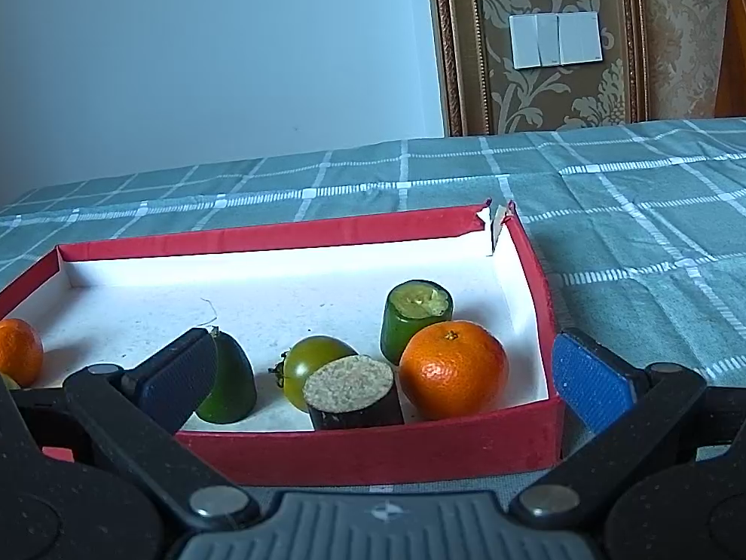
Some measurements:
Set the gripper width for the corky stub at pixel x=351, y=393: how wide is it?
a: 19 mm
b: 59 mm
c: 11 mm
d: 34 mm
d
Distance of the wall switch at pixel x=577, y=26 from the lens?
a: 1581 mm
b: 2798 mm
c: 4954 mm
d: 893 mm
d
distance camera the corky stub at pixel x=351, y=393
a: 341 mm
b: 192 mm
b
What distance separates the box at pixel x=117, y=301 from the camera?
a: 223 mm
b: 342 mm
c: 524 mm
b
